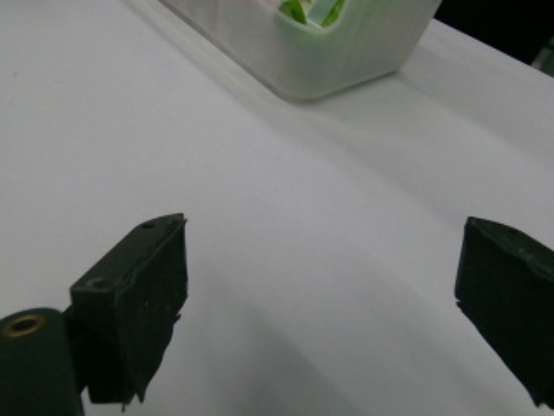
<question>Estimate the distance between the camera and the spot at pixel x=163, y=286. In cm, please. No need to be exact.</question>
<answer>Around 8 centimeters.</answer>
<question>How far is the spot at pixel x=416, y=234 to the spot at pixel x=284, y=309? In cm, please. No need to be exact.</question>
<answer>Around 8 centimeters.</answer>
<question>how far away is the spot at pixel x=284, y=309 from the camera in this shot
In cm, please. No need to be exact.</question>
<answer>Around 15 centimeters.</answer>
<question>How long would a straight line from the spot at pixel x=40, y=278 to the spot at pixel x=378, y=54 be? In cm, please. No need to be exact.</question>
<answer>Around 23 centimeters.</answer>
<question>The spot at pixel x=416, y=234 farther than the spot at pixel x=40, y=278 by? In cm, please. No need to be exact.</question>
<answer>Around 4 centimeters.</answer>
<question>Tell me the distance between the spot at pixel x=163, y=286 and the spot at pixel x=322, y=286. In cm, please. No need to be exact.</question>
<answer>Around 9 centimeters.</answer>
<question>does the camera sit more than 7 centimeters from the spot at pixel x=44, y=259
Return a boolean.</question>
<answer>True</answer>
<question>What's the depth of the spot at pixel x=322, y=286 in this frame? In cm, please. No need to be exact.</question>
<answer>Around 16 centimeters.</answer>
